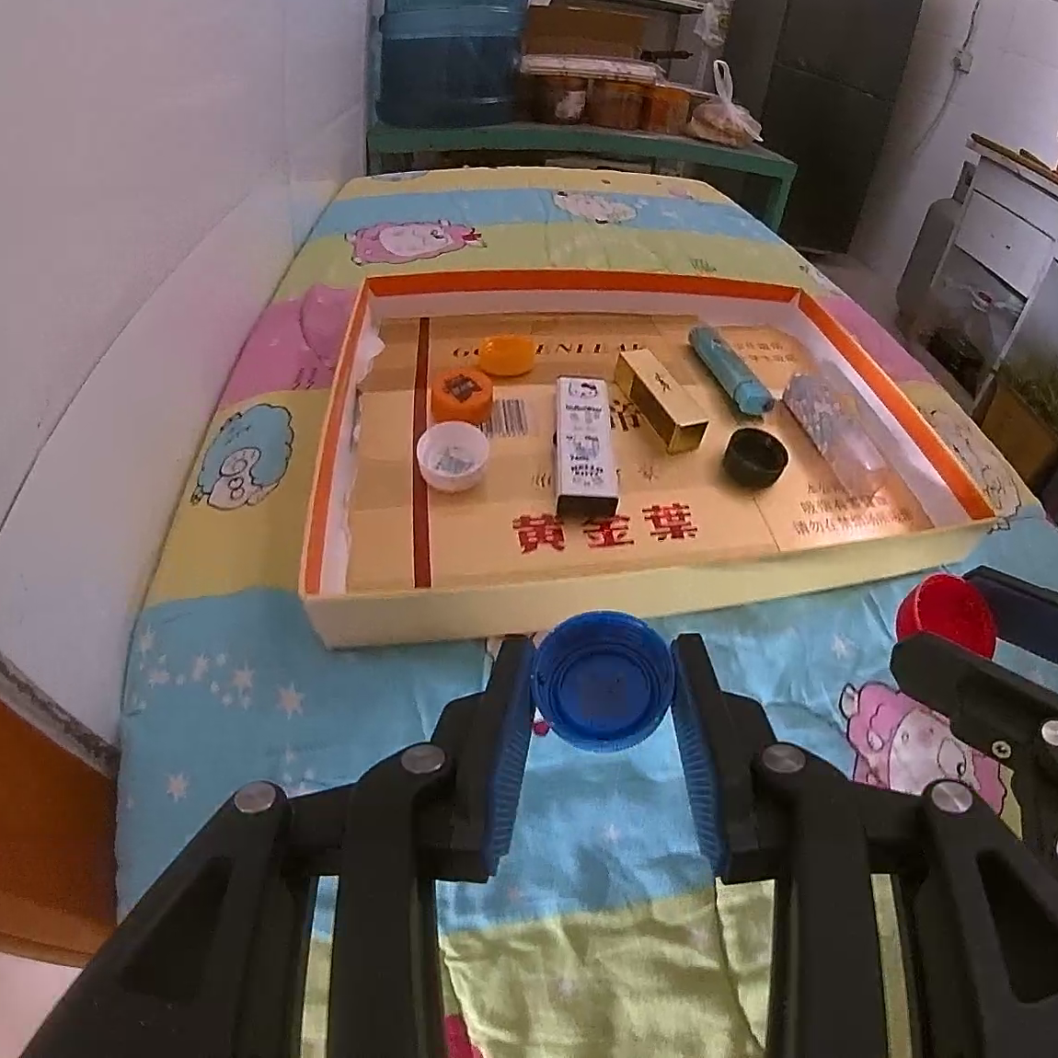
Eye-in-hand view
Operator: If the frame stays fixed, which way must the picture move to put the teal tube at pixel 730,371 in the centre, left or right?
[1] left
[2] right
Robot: 1
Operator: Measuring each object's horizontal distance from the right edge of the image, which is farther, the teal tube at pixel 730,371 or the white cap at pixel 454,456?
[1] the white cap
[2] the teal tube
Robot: 1
